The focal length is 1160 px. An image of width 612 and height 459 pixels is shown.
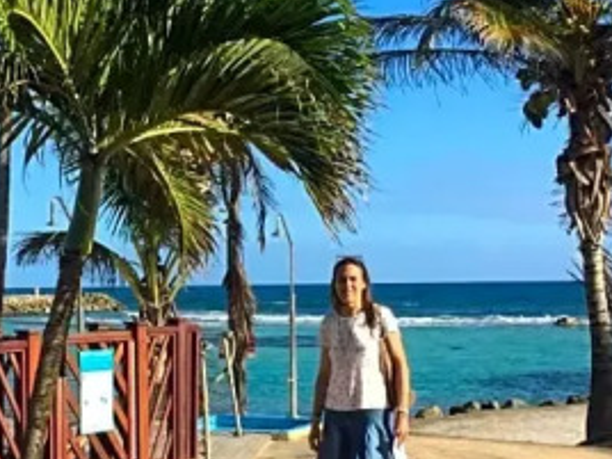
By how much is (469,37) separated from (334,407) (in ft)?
34.4

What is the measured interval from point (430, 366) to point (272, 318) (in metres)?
33.7

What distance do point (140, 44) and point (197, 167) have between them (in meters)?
1.56

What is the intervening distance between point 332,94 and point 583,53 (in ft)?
35.3

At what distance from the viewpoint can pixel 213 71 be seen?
5361mm

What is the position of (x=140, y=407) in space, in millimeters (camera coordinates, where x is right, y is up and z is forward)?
(-1304, -1405, 9066)

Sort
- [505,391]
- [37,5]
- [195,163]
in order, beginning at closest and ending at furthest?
[37,5] → [195,163] → [505,391]

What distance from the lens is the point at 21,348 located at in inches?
309

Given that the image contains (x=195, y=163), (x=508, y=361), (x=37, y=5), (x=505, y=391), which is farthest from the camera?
(x=508, y=361)

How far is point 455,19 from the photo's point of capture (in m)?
14.8

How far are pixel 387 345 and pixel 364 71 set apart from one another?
1.32 m

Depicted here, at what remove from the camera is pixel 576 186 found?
1582cm

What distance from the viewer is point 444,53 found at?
1662 cm

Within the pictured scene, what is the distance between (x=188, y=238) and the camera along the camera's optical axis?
22.5 ft

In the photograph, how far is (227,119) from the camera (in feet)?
18.7

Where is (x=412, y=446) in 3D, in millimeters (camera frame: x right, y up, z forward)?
(1017, -2095, 11307)

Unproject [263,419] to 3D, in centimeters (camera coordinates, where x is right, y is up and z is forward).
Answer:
(-61, -271, 1660)

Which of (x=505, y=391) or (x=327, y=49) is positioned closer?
(x=327, y=49)

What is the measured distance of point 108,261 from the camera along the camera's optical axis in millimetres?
14765

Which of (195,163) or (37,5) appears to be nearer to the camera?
(37,5)

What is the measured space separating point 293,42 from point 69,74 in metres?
1.08

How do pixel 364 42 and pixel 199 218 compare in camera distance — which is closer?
pixel 364 42

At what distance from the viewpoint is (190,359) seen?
9911 mm
